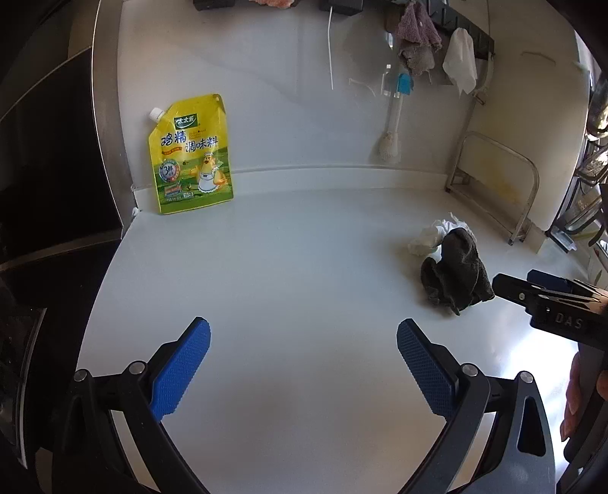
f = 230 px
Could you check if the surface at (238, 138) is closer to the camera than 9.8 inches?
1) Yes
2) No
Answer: 2
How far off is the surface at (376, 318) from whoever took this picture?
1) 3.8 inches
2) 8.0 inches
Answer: 2
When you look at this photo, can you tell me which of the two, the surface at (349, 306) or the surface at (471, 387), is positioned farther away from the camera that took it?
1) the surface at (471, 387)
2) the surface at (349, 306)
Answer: 2
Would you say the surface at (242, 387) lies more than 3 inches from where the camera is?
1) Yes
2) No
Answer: 1
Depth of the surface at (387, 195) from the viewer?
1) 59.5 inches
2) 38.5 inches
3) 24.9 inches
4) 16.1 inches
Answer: 4
